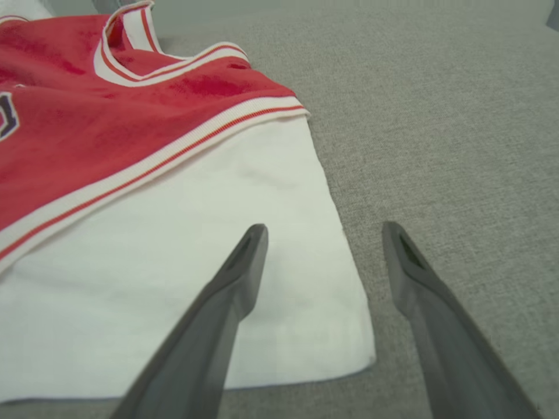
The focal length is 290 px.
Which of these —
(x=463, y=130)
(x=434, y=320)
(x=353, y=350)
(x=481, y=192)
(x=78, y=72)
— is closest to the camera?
(x=434, y=320)

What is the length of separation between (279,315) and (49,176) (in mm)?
131

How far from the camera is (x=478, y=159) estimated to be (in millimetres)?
129

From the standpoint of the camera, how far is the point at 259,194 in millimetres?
133

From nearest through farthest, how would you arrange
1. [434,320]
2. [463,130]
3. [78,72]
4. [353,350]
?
[434,320], [353,350], [463,130], [78,72]

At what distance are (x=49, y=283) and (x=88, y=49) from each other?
21.5cm

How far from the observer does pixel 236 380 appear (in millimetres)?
93

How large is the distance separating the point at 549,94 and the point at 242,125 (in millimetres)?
185

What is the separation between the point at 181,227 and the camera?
5.06 inches

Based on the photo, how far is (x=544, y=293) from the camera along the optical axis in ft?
0.300

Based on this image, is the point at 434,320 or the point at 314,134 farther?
the point at 314,134

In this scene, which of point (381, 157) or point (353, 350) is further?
point (381, 157)

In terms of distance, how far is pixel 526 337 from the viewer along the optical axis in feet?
0.280

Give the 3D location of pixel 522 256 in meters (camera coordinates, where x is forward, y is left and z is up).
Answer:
(0.100, -0.094, -0.019)

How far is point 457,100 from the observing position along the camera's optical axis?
157 millimetres

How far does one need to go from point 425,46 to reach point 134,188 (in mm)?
218

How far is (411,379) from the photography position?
86mm

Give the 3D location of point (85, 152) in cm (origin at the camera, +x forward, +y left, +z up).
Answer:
(15.3, 9.6, 2.8)

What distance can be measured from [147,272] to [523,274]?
144mm

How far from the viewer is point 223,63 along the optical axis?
18.0cm

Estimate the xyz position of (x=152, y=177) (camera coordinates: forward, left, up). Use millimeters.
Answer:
(141, 59, 15)

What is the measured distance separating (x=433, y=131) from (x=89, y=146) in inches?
6.97

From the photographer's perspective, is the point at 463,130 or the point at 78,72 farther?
the point at 78,72
